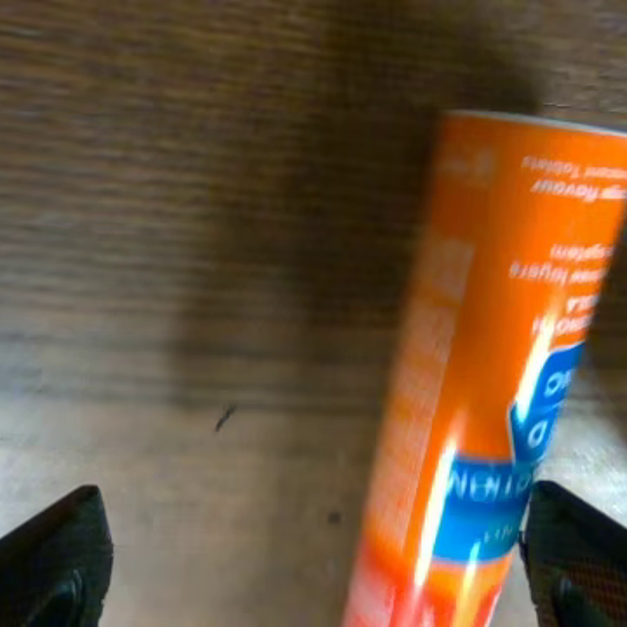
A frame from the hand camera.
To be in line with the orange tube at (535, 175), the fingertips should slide 2.9 cm right.
